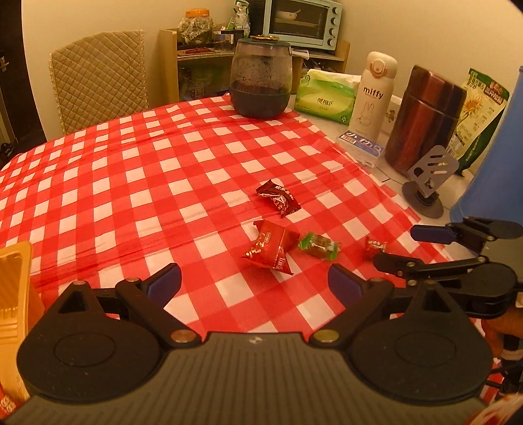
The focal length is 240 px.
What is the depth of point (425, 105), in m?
0.302
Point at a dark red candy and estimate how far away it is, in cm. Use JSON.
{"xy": [278, 198], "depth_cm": 29.2}
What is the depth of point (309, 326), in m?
0.196
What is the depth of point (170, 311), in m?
0.195
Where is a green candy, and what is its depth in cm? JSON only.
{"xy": [319, 246], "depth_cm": 24.5}
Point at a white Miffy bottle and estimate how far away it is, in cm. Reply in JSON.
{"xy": [373, 95], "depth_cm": 38.0}
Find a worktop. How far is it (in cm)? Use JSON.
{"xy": [98, 183], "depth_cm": 30.5}
